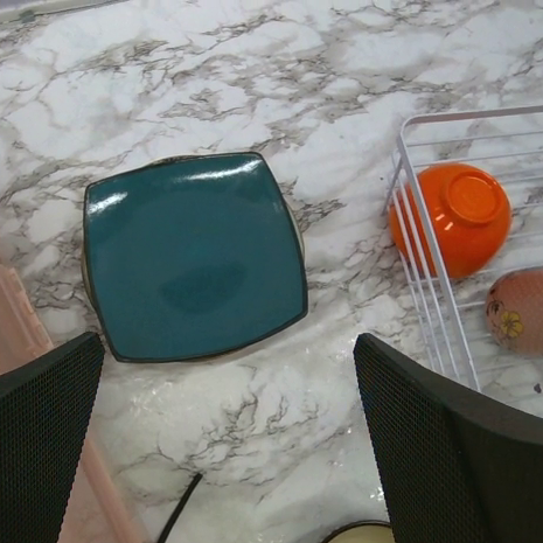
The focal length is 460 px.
Prompt: Is the width of the teal plate at (195, 275) over 40 cm? Format: JSON
Response: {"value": false}

Prompt: To reach the orange bowl at (468, 204), which way would the teal plate at (195, 275) need to slide across the image, right or left? Format: JSON
Response: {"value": "right"}

